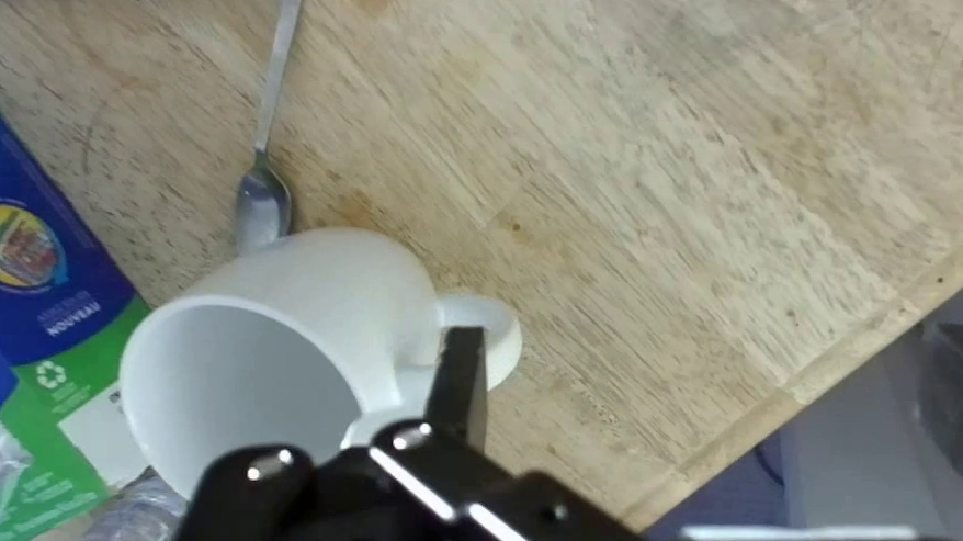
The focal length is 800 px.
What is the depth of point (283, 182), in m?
0.355
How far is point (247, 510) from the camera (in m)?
0.098
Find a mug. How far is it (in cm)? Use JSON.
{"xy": [285, 358], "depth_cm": 32.6}
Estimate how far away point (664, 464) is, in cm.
36.9
